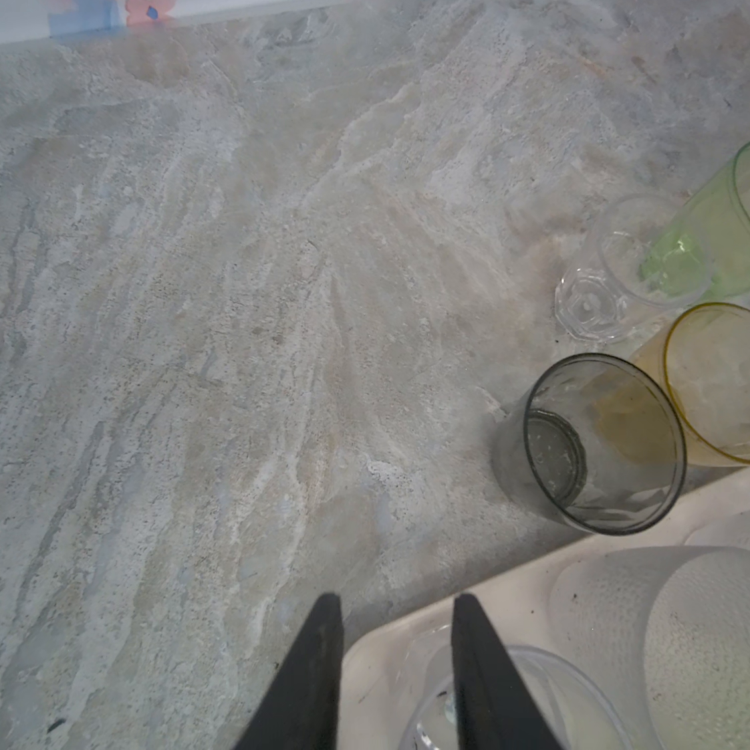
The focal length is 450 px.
left/right + up/down from the gripper axis to the frosted tumbler near x=694, y=631
Use m. -> 0.102 m right; 0.061 m down
Which way to the tray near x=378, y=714 from the tool tip, left or right? -> left
How much approach distance remains between the fingertips and the tray (m)? -> 0.064 m
In the image, to point at the tray, up or down for the end effector? -> down
